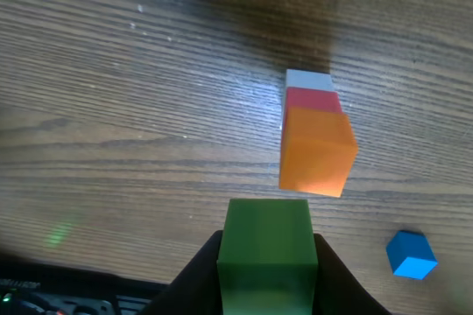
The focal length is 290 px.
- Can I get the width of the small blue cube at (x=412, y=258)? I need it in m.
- 0.035 m or so.
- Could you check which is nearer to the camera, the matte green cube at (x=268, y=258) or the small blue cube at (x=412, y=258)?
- The closer one is the matte green cube.
